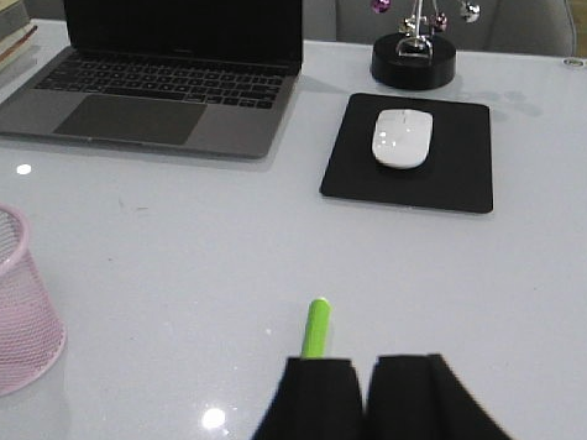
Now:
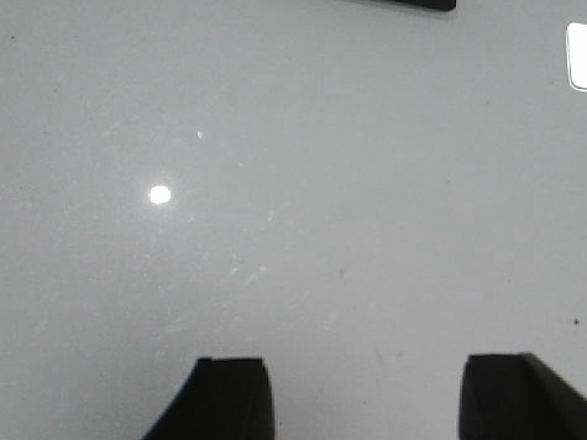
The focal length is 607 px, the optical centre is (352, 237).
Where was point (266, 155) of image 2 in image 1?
[328, 347]
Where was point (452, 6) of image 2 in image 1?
[490, 209]
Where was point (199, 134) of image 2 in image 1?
[267, 330]
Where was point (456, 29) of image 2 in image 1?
[496, 229]
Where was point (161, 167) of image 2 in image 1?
[231, 363]
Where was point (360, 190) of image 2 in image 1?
hidden
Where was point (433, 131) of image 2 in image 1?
[485, 318]
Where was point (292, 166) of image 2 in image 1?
[353, 356]
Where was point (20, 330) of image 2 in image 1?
out of view
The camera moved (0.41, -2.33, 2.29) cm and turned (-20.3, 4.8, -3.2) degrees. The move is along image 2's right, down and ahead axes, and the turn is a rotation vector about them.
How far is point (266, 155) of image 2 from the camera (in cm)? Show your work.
Same point in image 1: (328, 347)
Lens distortion: small
With the camera's turn undone = (328, 347) rotated by (20.3, -4.8, 3.2) degrees = (276, 127)
Parallax in y = 127 - 155 = -28 px
Pixels from centre = 127 - 237 = -110 px
Depth = (focal length * move down - pixels from centre * move ahead) / parallax = (607 * (-2.33) - (-110) * 2.29) / (-28) = (-1414.31 - (-251.9)) / (-28) = -1162.41 / (-28) = 41.5 cm
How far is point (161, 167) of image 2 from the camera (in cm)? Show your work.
Same point in image 1: (231, 363)
Lens distortion: small
With the camera's turn undone = (231, 363) rotated by (20.3, -4.8, 3.2) degrees = (177, 137)
Parallax in y = 137 - 167 = -30 px
Pixels from centre = 137 - 237 = -100 px
Depth = (focal length * move down - pixels from centre * move ahead) / parallax = (607 * (-2.33) - (-100) * 2.29) / (-30) = (-1414.31 - (-229)) / (-30) = -1185.31 / (-30) = 39.5 cm
